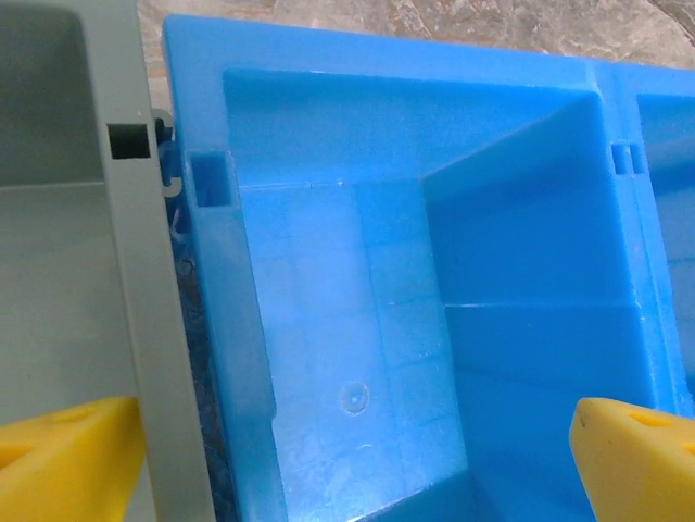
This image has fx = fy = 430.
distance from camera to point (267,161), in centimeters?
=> around 16.9cm
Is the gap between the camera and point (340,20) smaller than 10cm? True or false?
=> false
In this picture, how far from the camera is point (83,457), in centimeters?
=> around 7.3cm
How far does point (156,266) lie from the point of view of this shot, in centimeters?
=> around 8.2cm
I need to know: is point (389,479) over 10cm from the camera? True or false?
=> true
